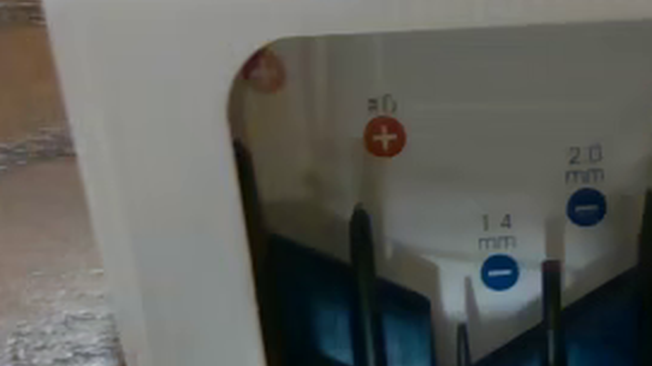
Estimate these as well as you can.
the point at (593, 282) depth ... 7.1 centimeters
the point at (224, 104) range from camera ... 6.6 centimeters
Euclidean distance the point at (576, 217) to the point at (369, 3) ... 2.8 centimeters
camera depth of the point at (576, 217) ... 7.1 centimeters
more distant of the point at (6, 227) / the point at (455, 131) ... The point at (6, 227)
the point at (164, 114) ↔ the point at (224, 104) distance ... 0.5 centimeters
